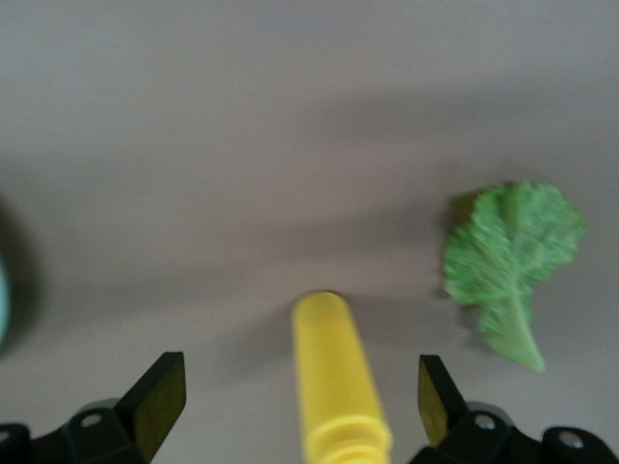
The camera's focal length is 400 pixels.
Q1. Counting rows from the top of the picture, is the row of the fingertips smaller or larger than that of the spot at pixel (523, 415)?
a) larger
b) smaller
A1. b)

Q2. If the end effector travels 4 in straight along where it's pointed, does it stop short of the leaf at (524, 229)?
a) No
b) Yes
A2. b)

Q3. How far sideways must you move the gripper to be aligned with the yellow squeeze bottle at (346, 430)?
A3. right: 0.7 in

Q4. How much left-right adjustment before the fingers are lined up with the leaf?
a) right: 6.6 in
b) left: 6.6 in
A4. a)

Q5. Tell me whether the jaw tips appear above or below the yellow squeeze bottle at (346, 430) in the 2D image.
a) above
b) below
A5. a)

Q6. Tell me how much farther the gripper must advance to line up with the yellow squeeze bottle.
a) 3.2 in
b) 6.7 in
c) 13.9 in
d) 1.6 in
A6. d)

